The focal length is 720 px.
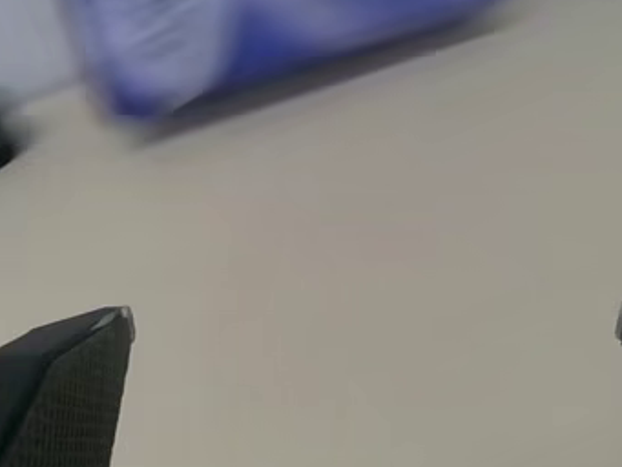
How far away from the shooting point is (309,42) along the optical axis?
39.5 centimetres

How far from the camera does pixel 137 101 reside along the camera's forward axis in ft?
1.294

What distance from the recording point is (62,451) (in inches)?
2.98

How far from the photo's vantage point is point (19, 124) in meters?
0.501

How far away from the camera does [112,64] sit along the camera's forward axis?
38.8cm

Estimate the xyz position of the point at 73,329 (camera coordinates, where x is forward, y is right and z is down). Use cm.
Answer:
(8.8, -2.9, 1.2)

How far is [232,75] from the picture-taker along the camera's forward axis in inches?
15.55

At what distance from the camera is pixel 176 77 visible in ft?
1.281

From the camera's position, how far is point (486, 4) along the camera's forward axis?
41.3 cm

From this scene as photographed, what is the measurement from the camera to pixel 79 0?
15.12 inches
